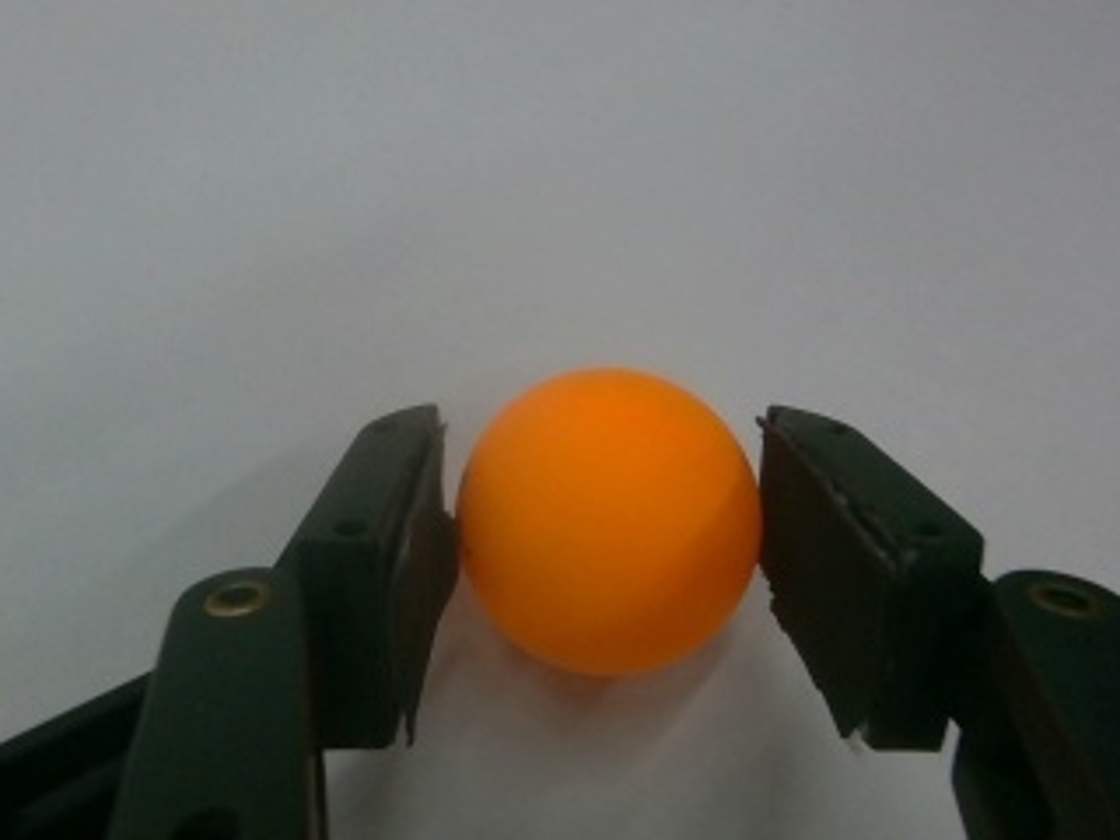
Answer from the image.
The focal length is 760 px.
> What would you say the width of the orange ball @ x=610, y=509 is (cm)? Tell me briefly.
Something like 3.4 centimeters.
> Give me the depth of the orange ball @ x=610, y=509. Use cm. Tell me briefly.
The depth is 7.8 centimeters.
